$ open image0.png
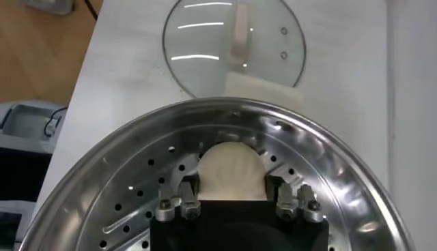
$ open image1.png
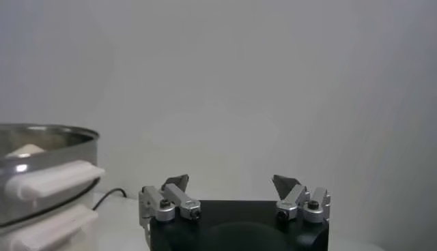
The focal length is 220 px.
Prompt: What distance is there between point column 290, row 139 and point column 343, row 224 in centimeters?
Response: 22.4 cm.

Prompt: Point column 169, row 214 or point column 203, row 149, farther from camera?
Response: Point column 203, row 149.

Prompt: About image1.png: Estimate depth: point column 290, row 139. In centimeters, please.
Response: 49.9 cm.

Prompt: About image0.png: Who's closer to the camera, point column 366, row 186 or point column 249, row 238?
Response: Point column 249, row 238.

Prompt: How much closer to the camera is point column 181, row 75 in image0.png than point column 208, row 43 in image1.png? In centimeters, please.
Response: 12.0 cm.

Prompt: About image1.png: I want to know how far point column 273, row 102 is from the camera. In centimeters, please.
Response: 49.8 cm.

